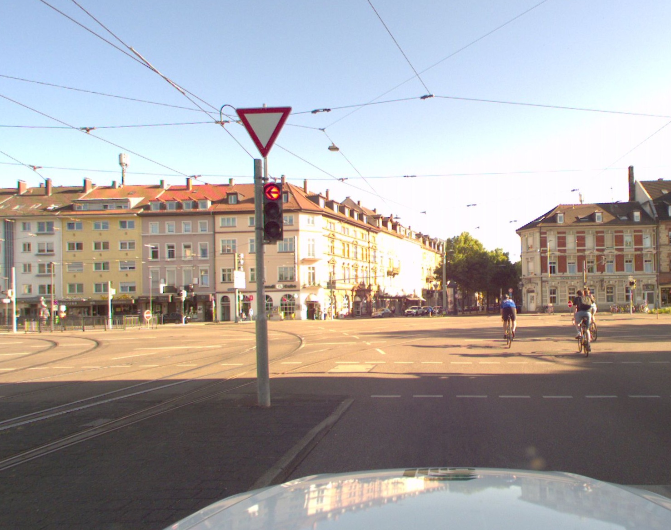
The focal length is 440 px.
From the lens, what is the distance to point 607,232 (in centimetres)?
5133

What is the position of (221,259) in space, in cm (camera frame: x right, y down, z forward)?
(-1415, -45, 6330)

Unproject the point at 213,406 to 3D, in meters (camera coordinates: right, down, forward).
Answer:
(-1.64, 2.00, 6.65)

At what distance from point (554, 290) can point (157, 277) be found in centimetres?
5242

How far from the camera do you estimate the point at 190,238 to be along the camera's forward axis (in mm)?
64517

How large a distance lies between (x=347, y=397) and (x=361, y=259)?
65.5 m

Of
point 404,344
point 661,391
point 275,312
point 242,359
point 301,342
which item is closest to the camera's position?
point 661,391

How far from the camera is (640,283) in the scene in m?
49.8

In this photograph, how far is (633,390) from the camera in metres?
6.34

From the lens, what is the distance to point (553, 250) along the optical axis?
5252cm

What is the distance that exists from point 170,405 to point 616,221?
194 feet

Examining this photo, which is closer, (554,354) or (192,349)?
(554,354)

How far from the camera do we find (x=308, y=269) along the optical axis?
60823 millimetres

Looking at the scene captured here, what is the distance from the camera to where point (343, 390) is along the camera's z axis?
24.5 ft

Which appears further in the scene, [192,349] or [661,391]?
[192,349]

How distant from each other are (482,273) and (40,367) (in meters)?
61.4

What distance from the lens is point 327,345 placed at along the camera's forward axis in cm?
1559

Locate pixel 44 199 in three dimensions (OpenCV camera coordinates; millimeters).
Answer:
(-39018, -8530, 73138)

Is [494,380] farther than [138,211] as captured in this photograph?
No

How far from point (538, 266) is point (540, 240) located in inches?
129

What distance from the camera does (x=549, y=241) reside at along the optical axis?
53.3 metres

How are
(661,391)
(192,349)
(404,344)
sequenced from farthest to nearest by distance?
(192,349) → (404,344) → (661,391)

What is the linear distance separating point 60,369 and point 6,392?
3.00m
